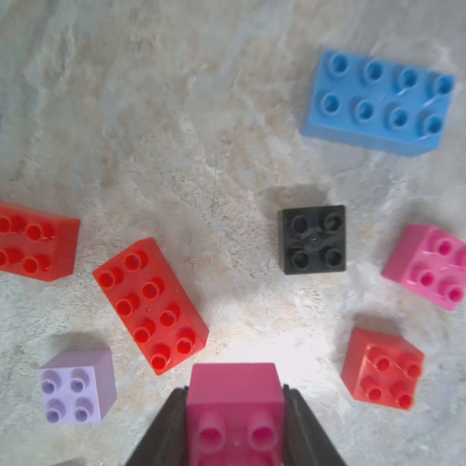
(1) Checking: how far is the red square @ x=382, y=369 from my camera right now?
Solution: 13.4 cm
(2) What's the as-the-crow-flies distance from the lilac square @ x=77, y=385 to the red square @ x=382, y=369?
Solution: 15.8 cm
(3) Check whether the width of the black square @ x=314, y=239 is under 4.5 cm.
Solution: Yes
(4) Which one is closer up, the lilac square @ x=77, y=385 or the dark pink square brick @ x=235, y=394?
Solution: The dark pink square brick
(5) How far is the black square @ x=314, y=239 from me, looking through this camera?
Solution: 12.8 cm
